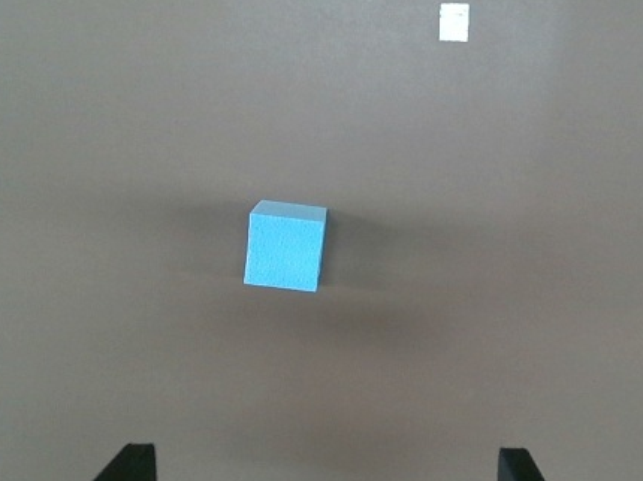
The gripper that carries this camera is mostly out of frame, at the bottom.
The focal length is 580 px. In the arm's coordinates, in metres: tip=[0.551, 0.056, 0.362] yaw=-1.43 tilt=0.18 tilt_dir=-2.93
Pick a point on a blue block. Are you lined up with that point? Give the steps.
Blue block: pixel (287, 232)
Where the gripper would land: (349, 201)
Offset right in the image ~ -0.048 m
Offset up in the image ~ -0.011 m
Image right, in the arm's axes = (cos(yaw), sin(yaw)) = (cos(-1.43), sin(-1.43)) = (0.140, -0.990)
Image up, in the arm's axes = (-sin(yaw), cos(yaw)) = (0.990, 0.140)
Move = offset right * image right + offset up * image up = -0.048 * (0.140, -0.990) + (-0.011) * (0.990, 0.140) = (-0.018, 0.046) m
Goal = tip + move = (0.551, 0.056) + (-0.018, 0.046) = (0.533, 0.102) m
Distance to move = sqrt((-0.018)**2 + 0.046**2) = 0.049 m
Lined up (within 0.02 m)? 0.049 >= 0.02, so no
